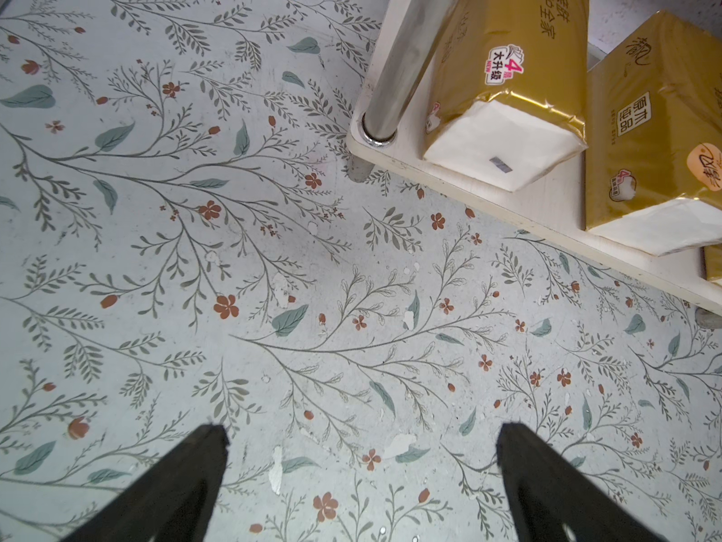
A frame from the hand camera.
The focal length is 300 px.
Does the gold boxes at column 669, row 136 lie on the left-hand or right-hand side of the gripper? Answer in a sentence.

Horizontally, the gold boxes at column 669, row 136 is offset from the gripper to the right.

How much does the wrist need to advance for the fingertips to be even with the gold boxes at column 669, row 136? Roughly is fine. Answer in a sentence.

Projected onto the approach axis, the distance from the fingertips to the gold boxes at column 669, row 136 comes to 0.16 m.

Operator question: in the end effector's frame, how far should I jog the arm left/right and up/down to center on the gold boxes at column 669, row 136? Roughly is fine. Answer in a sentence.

In the tool frame, pointing the fingers straight at the gold boxes at column 669, row 136 calls for a shift of 0.21 m to the right and 0.07 m up.

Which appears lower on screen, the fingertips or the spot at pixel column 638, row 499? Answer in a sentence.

In the image, the spot at pixel column 638, row 499 appears lower than the fingertips.

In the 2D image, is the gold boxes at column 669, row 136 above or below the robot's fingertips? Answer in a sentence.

In the 2D image, the gold boxes at column 669, row 136 is above the robot's fingertips.

